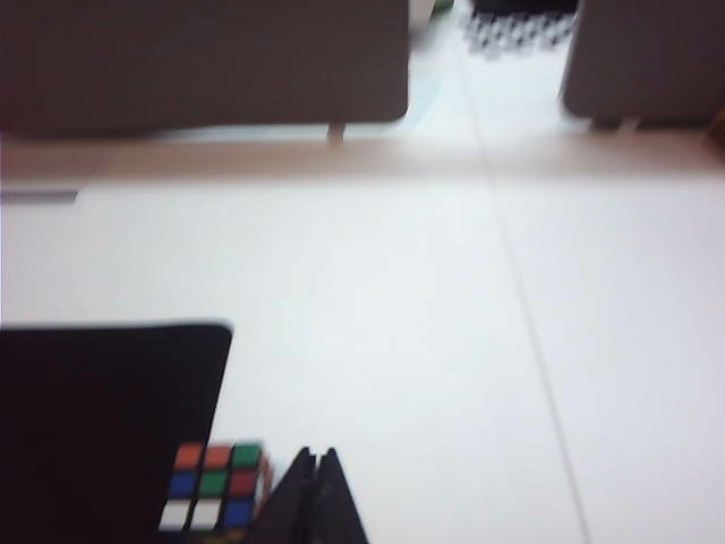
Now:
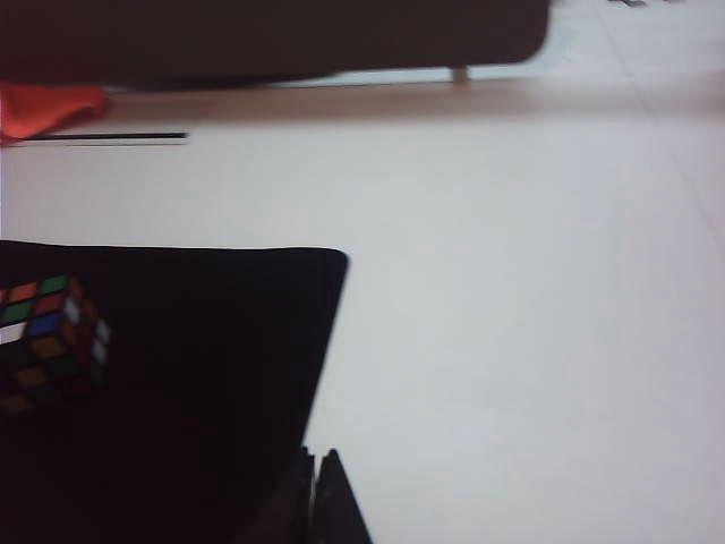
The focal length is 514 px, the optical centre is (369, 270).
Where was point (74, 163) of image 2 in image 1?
out of view
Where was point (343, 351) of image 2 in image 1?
[225, 423]
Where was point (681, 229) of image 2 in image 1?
[494, 295]
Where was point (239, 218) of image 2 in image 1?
[133, 290]
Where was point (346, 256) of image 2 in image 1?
[228, 331]
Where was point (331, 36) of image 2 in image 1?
[215, 98]
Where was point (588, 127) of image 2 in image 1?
[438, 191]
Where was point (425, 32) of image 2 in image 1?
[301, 98]
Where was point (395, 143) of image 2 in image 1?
[277, 206]
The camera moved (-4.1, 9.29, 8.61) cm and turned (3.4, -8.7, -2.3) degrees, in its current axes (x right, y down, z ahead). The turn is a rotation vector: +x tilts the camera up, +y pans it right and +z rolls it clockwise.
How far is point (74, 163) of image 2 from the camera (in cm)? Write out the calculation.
Match in image 1: out of view, so can't triangulate
Estimated depth ≈ 58.7 cm
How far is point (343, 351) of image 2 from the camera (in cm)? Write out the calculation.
Match in image 1: (225, 423)
Lens distortion: small
Without the rotation = (225, 423) rotated by (-3.4, 8.7, 2.3) degrees = (298, 447)
Parallax in y = 447 − 351 = 96 px
Pixels from centre = 447 − 270 = 177 px
Depth = (focal length × move down − pixels from centre × move ahead) / parallax = (514 × 9.29 − 177 × 8.61) / 96 = (4775.06 − 1523.97) / 96 = 3251.09 / 96 = 33.9 cm
